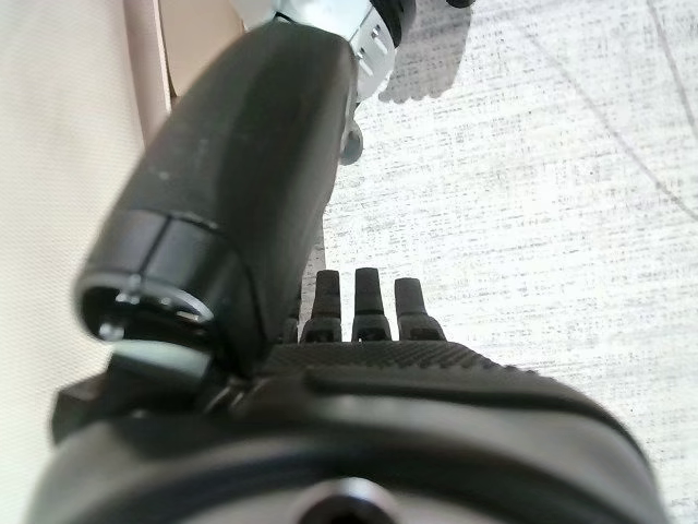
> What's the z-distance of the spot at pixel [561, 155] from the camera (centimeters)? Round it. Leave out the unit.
49
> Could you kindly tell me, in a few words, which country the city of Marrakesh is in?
It is in Morocco
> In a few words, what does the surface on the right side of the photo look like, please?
Whitish with fine grey, woven-looking streaks
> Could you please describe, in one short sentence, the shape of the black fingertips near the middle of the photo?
They are blunt and slightly tapered, with flat ends.
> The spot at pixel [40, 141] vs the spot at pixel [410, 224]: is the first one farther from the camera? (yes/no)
No.
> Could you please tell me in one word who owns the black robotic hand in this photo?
Unknown
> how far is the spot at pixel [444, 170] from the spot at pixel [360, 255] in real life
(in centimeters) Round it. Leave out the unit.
19
